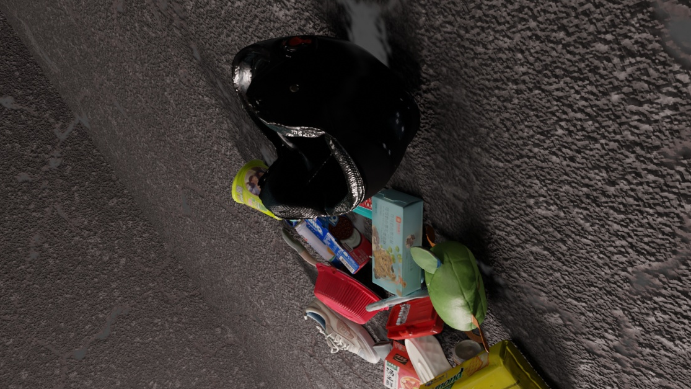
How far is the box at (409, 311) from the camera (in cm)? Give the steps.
Edges: (366, 310), (428, 294)
Real span ≈ 12.5 cm
Apparent span = sqrt((428 - 366)^2 + (310 - 294)^2) = 64 px
Focal length ≈ 570 px
Distance from the camera = focal length * real span / apparent span = 570 * 12.5 / 64 = 111.3 cm
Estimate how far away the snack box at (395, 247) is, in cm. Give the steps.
Edges: (397, 190), (397, 295)
Real span ≈ 17.9 cm
Apparent span = 295 - 190 = 105 px
Distance from the camera = focal length * real span / apparent span = 570 * 17.9 / 105 = 97.2 cm
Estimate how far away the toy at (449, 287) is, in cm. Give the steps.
Edges: (429, 225), (479, 343)
Real span ≈ 20.3 cm
Apparent span = sqrt((479 - 429)^2 + (343 - 225)^2) = 128 px
Distance from the camera = focal length * real span / apparent span = 570 * 20.3 / 128 = 90.4 cm
